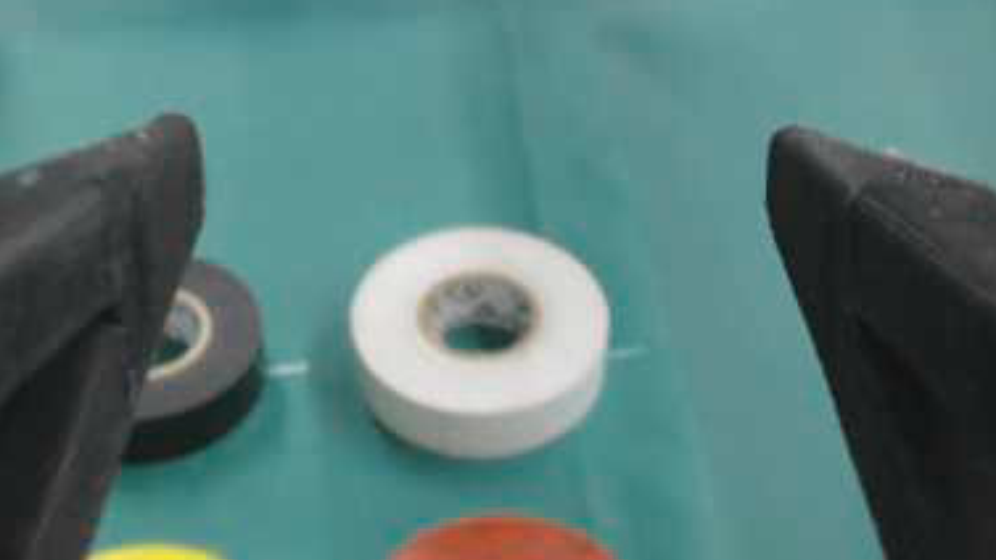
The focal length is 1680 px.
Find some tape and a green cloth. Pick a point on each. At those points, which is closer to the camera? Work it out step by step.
Tape: pixel (476, 320), depth ≈ 52.9 cm
Green cloth: pixel (564, 48), depth ≈ 65.5 cm
Depths: 52.9 < 65.5
Closer: tape
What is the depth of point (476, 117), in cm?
61.9
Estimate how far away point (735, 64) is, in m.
0.656
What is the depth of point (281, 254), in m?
0.559
